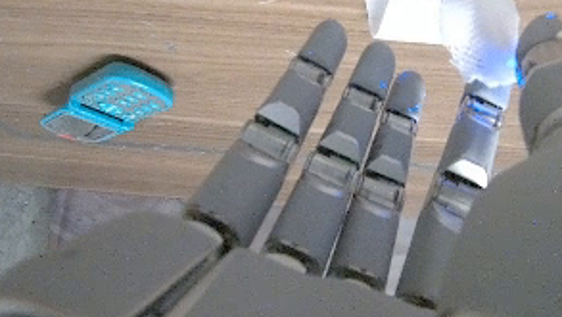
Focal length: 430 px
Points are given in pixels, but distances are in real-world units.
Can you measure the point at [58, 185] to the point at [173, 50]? 57.5 centimetres.
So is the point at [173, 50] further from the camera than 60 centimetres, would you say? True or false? False.
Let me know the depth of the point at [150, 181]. 70.8 centimetres.
